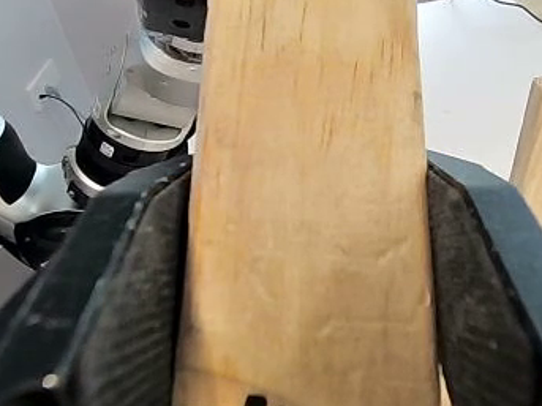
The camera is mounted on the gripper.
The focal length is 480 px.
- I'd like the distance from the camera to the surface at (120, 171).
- 30.8 cm
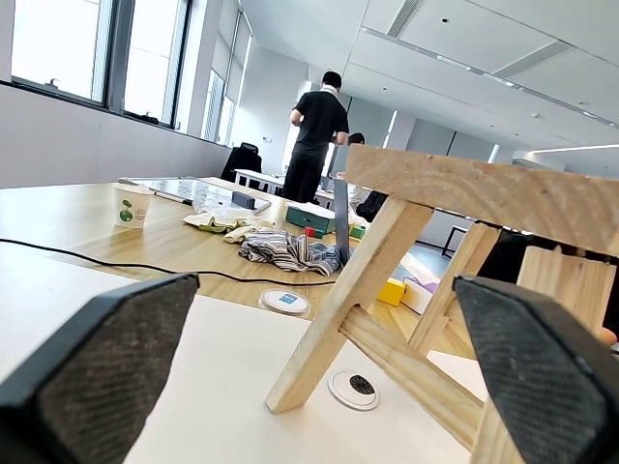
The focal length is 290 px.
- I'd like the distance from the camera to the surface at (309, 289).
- 62.0 cm
